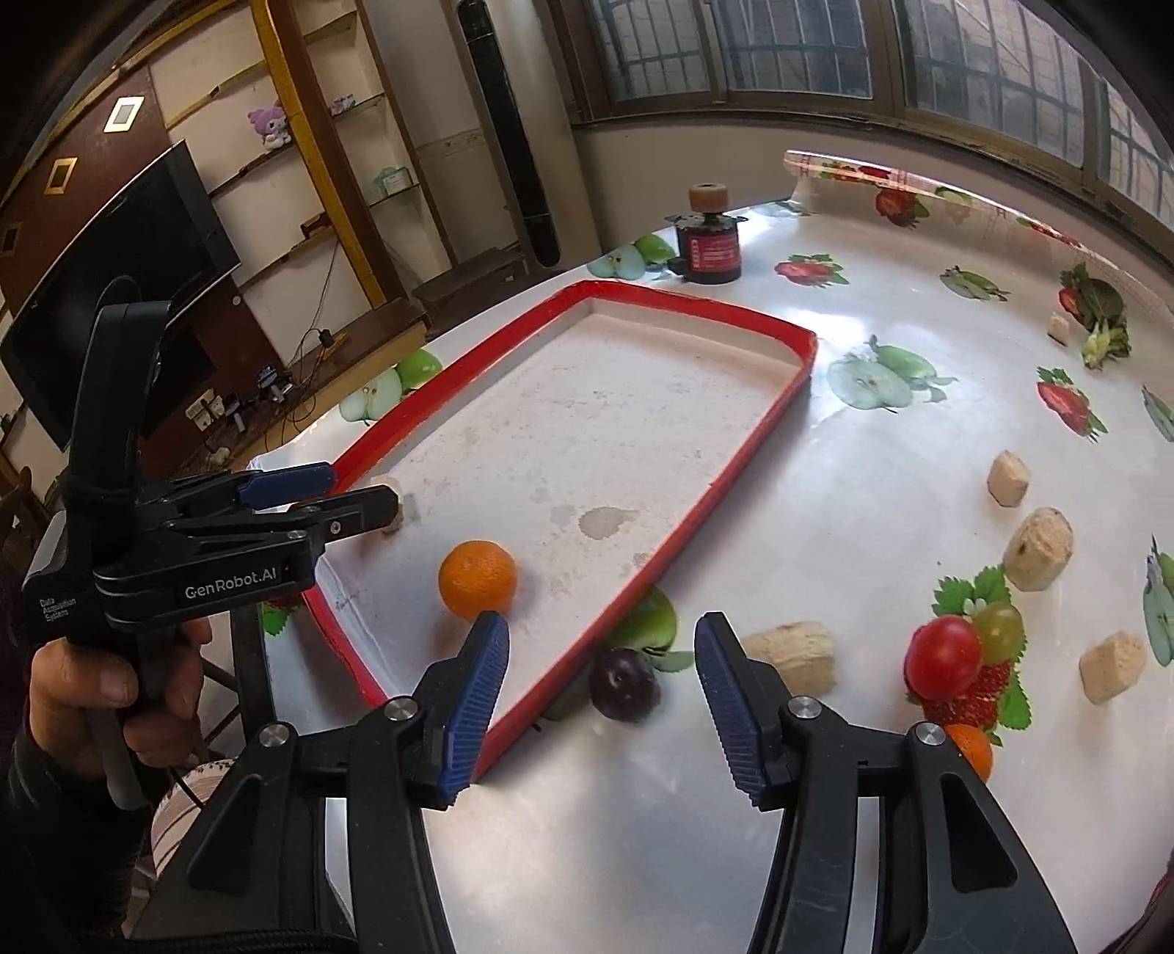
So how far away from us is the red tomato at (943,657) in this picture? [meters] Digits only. 0.121
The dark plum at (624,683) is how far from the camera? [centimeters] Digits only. 14.9
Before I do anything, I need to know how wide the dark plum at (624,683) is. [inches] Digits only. 1.0
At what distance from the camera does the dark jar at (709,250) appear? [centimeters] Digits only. 33.8
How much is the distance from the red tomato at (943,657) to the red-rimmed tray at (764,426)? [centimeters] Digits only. 13.3
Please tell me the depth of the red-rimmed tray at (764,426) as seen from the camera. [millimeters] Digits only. 205
